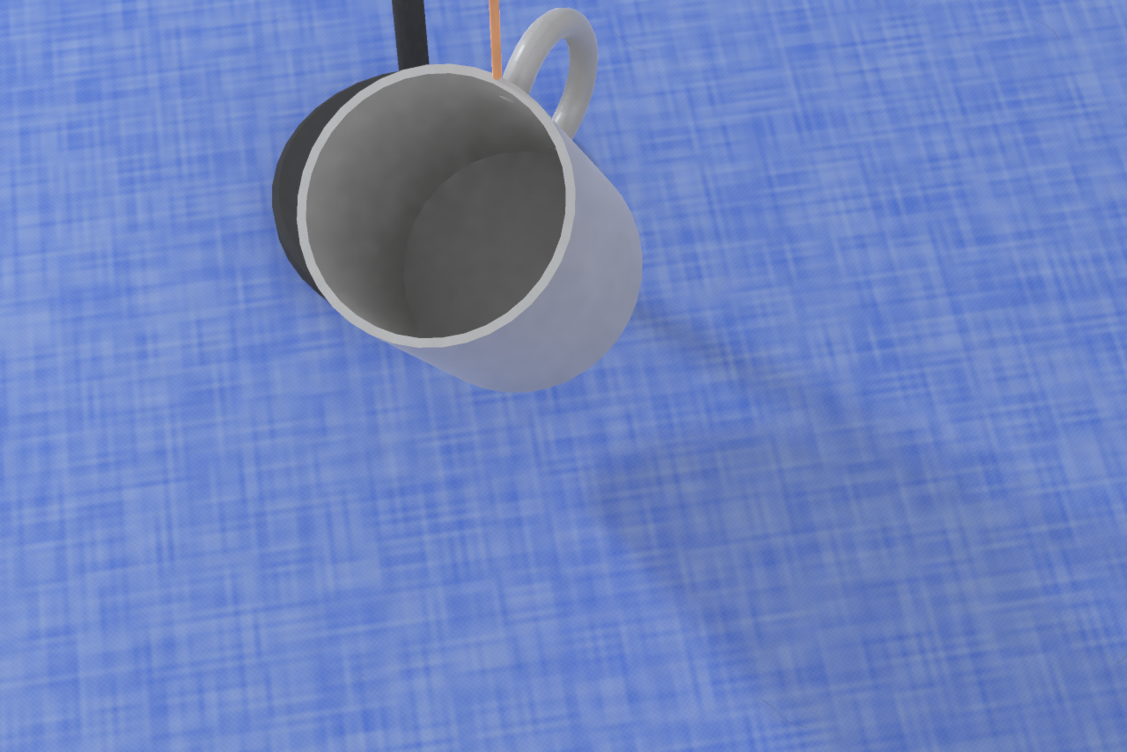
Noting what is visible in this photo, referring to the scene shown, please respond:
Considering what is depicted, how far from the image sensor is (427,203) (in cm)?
80.6

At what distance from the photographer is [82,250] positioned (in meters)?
0.88

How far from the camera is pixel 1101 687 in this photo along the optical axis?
0.78 metres

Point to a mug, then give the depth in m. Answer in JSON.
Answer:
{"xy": [475, 218], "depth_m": 0.801}

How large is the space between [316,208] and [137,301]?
0.593 feet

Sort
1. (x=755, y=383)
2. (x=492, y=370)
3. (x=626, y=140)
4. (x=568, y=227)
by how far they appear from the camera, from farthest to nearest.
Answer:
1. (x=626, y=140)
2. (x=755, y=383)
3. (x=492, y=370)
4. (x=568, y=227)

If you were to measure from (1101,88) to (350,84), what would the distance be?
1.019ft

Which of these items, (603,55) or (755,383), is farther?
(603,55)

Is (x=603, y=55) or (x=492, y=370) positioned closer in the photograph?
(x=492, y=370)

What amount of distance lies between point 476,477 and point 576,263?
0.499 ft

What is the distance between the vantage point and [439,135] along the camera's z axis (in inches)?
30.05

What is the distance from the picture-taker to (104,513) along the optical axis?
81.9cm

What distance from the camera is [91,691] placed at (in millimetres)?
782

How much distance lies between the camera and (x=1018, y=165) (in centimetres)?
90.1

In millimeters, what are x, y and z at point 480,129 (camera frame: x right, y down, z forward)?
(-29, -85, 769)

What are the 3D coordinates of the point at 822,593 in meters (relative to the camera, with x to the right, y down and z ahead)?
(0.093, 0.078, 0.801)

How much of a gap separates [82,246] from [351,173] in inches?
7.52

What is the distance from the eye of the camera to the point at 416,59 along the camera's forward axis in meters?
0.81
